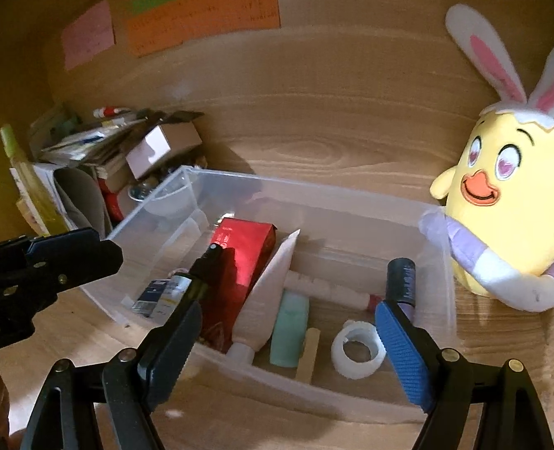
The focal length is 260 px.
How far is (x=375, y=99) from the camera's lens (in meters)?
0.23

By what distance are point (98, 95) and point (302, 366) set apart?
466 mm

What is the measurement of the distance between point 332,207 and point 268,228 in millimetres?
62

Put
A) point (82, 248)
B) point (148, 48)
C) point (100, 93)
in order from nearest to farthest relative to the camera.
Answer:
point (82, 248) < point (148, 48) < point (100, 93)

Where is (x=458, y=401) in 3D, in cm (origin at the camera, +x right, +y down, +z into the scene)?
(4.9, 4.7, 4.3)

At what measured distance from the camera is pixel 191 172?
0.842 feet

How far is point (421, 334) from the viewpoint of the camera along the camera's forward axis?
80mm

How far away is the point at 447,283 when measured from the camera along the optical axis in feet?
0.42

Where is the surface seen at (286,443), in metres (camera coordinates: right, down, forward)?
(0.005, 0.148, 0.127)

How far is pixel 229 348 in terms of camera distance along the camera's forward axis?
0.588ft

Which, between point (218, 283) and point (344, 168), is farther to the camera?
point (344, 168)

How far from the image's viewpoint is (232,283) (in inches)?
8.48

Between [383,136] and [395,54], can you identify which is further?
[383,136]

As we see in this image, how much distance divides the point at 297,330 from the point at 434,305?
0.334ft

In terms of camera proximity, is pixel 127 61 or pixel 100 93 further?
pixel 100 93

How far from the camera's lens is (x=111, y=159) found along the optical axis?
10.40 inches

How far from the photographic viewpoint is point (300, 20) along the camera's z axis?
0.20 metres

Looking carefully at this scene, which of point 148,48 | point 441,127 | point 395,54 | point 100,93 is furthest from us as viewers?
point 100,93

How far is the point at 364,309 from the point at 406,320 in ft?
0.39

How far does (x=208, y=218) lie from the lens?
11.68 inches

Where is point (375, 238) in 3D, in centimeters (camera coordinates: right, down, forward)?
(9.4, 1.2, 23.1)

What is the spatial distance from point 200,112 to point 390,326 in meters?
0.31

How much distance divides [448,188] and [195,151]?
31.9 centimetres
